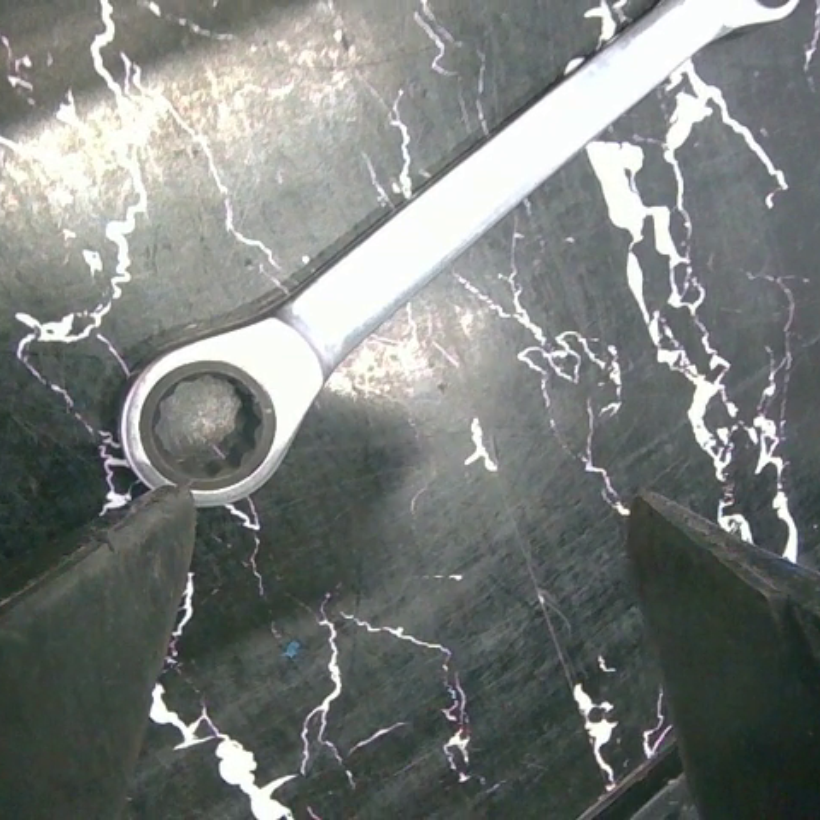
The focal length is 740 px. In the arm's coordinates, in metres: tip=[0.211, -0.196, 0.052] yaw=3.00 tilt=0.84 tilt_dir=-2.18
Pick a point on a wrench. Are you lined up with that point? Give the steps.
Wrench: at (269, 359)
Where the gripper would land if it went straight down: (339, 467)
Offset right in the image ≈ -0.020 m
Offset up in the image ≈ 0.028 m
Image right, in the arm's axes = (cos(yaw), sin(yaw)) = (cos(3.00), sin(3.00)) = (-0.990, 0.141)
Image up, in the arm's axes = (-sin(yaw), cos(yaw)) = (-0.141, -0.990)
Move = offset right × image right + offset up × image up = -0.020 × (-0.990, 0.141) + 0.028 × (-0.141, -0.990) = (0.016, -0.031) m
New position = tip + move = (0.211, -0.196) + (0.016, -0.031) = (0.227, -0.227) m
Distance to move = √(0.016² + (-0.031)²) = 0.035 m
Lined up (within 0.02 m)? 0.035 ≥ 0.02, so no
